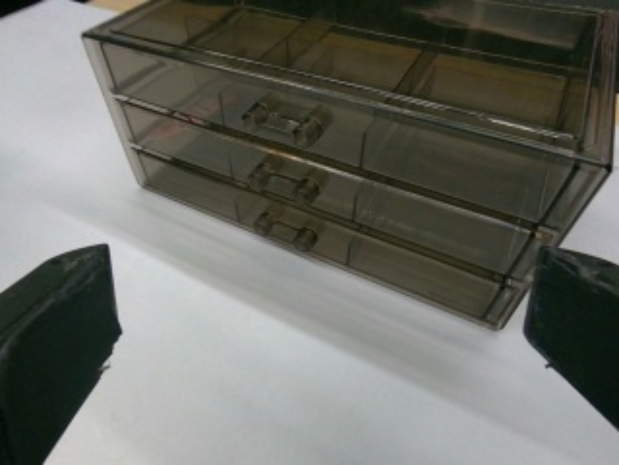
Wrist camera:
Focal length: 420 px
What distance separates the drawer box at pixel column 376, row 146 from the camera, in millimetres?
171 millimetres
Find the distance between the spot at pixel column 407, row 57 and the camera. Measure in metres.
0.257 metres
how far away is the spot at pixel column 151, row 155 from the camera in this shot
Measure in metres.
0.246 metres
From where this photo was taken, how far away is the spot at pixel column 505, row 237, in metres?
0.173 metres
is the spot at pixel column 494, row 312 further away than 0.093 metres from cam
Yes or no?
Yes
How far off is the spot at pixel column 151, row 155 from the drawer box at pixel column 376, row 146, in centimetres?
14.3 centimetres
